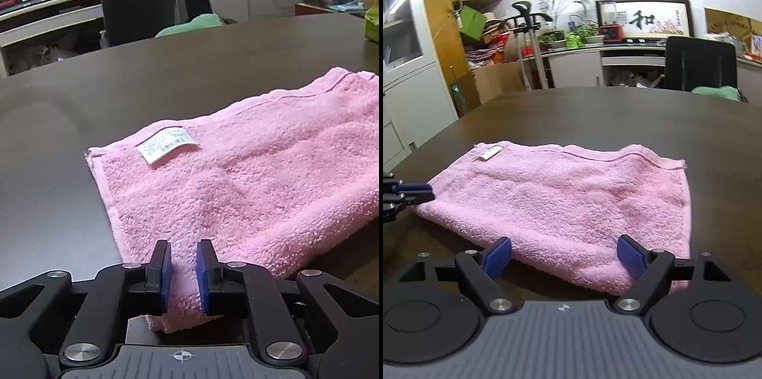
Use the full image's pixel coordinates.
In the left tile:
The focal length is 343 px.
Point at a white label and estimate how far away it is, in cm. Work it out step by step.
Position in the image: (168, 145)
Edge pixels: (140, 153), (187, 133)
Size in the image = sqrt((187 - 140)^2 + (153 - 133)^2) = 51 px
Real size: about 3.9 cm
Distance from the camera = focal length * real size / size in the image = 343 * 3.9 / 51 = 26.2 cm
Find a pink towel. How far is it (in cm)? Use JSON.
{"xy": [268, 176], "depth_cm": 21.9}
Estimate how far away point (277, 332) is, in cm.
6.5
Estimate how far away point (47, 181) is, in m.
0.26
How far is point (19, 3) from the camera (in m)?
1.44
